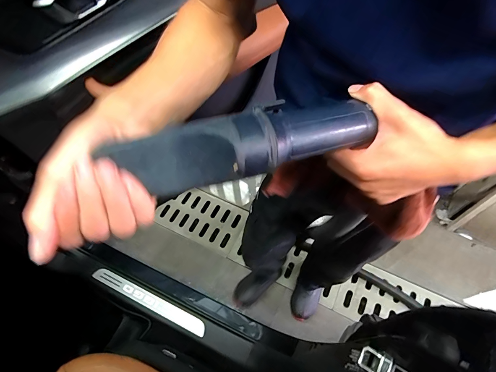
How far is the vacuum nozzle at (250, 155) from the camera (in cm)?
25.8
